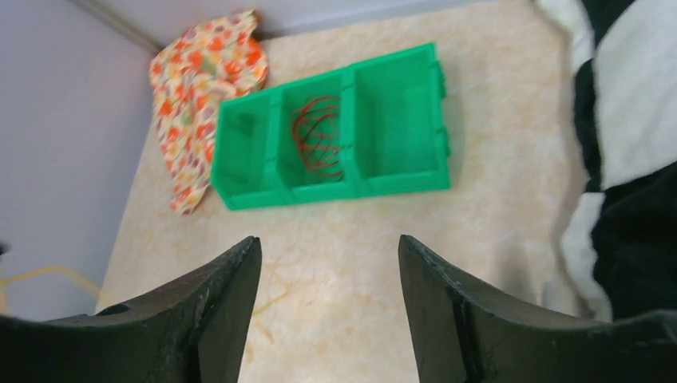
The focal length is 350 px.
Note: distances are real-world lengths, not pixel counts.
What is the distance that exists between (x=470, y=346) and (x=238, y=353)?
78mm

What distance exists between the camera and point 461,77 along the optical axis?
48.8 centimetres

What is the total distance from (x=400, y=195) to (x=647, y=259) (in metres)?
0.28

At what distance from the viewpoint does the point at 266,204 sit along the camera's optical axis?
0.55 metres

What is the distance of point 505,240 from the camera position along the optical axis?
41.1 cm

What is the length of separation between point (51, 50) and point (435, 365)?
0.89 metres

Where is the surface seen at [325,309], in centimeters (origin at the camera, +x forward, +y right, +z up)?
(49.3, -1.9, -16.6)

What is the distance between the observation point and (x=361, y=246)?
0.49 meters

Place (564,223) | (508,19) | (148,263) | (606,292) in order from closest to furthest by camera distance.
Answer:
(606,292) < (564,223) < (508,19) < (148,263)

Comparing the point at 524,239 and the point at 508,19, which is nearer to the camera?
the point at 524,239

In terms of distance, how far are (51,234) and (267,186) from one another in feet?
1.59

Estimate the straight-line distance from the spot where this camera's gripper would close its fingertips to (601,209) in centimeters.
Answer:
29.5

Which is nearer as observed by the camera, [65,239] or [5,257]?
[5,257]

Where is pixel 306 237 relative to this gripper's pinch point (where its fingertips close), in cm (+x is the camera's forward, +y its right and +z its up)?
(38.8, -4.7, -4.7)

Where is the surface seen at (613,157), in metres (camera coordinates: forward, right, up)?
(0.302, 0.243, 0.032)

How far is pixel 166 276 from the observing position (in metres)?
0.66

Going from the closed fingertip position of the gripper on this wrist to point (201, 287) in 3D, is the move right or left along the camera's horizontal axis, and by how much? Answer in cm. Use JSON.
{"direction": "left", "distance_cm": 3.1}

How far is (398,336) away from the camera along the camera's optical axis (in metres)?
0.44

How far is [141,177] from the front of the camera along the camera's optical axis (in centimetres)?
77.1

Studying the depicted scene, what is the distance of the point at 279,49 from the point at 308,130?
0.707ft

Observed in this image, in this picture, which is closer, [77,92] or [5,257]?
[5,257]

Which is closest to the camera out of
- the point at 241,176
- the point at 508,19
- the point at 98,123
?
the point at 508,19

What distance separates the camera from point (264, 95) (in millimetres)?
544

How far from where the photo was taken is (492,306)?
2.97 inches

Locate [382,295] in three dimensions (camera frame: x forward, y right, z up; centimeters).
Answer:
(46.1, 5.8, -13.6)

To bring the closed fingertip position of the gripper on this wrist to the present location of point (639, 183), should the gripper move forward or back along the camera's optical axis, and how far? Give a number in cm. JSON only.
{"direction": "forward", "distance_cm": 12.1}

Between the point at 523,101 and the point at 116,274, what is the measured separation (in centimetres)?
81.6
